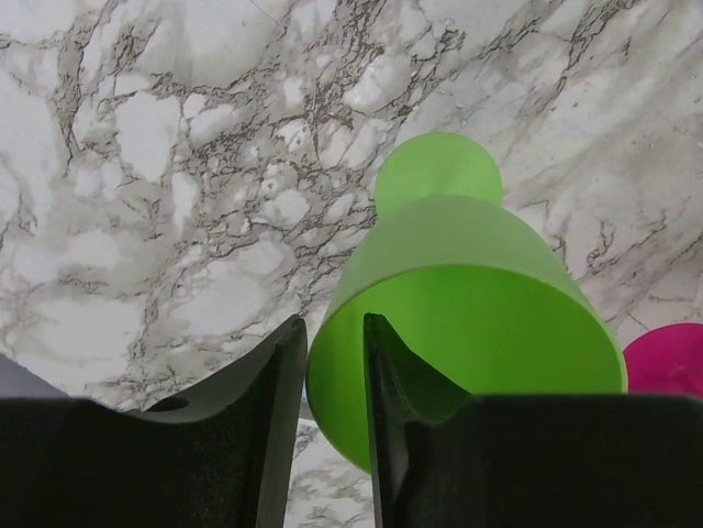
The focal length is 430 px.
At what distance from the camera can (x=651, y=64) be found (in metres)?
0.21

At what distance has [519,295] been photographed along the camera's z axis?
161mm

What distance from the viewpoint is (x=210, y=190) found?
0.28 metres

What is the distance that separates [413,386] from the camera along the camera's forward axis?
84 millimetres

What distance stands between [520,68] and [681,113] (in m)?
0.09

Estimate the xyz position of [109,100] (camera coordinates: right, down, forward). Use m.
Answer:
(-0.149, -0.102, 0.258)

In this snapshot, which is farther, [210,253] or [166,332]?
[166,332]

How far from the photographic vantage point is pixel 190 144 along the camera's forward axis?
26.4 cm

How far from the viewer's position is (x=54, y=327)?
35.3 cm

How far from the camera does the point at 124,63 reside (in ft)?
0.81

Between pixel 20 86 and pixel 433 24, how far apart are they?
0.25 m

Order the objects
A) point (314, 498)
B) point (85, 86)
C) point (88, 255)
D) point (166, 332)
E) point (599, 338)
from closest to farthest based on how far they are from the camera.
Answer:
1. point (599, 338)
2. point (85, 86)
3. point (88, 255)
4. point (166, 332)
5. point (314, 498)

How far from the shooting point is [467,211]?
0.13 m

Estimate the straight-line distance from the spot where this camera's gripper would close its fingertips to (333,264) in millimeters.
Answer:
142

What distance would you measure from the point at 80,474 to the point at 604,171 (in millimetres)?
271

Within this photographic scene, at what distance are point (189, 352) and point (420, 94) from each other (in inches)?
10.19

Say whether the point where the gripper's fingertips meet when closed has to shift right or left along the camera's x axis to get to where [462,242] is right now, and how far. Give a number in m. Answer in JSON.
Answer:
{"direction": "right", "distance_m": 0.033}

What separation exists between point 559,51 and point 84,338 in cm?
39.3

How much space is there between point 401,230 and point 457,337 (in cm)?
6.9

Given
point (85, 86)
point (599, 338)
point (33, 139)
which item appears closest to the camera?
point (599, 338)

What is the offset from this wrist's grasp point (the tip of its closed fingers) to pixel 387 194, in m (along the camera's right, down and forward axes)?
(0.026, -0.064, 0.109)

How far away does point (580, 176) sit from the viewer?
24.2 centimetres

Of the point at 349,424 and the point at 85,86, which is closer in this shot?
the point at 349,424

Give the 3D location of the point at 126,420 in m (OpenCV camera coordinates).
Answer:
(-0.021, 0.014, 0.039)

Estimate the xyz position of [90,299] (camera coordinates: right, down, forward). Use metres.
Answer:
(-0.207, 0.023, 0.333)

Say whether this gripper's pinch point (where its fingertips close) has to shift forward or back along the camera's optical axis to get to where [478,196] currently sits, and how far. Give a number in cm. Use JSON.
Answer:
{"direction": "forward", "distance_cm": 10.1}
